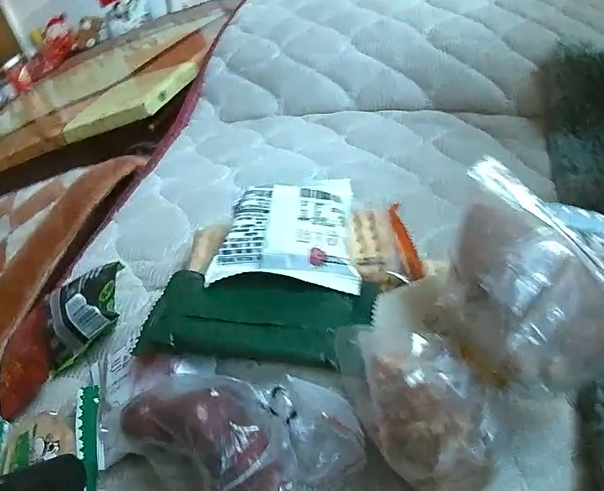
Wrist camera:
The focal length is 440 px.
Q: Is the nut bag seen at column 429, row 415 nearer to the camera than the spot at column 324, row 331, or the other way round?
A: I'd say the nut bag seen at column 429, row 415.
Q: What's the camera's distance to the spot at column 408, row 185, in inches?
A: It's about 12.2 inches away.
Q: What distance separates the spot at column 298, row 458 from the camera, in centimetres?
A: Roughly 13.9 centimetres from the viewpoint.
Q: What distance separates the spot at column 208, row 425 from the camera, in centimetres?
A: Estimated at 12.7 centimetres.
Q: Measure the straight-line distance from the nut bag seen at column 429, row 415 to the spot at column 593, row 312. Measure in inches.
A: Estimated: 2.7 inches.
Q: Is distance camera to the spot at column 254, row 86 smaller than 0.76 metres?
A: Yes
